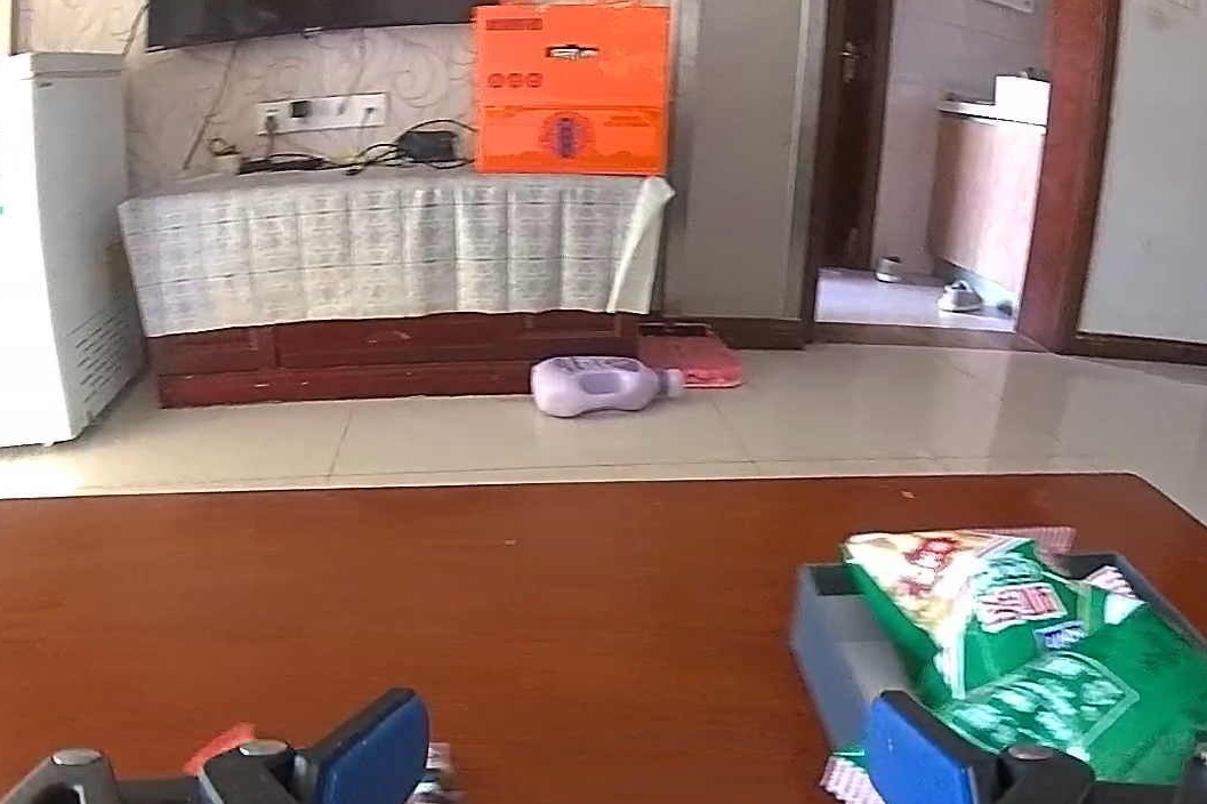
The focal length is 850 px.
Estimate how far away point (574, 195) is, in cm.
174.4
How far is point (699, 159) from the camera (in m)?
2.147
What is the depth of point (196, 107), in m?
1.851
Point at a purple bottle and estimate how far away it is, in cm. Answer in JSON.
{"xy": [565, 384], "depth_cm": 180.7}
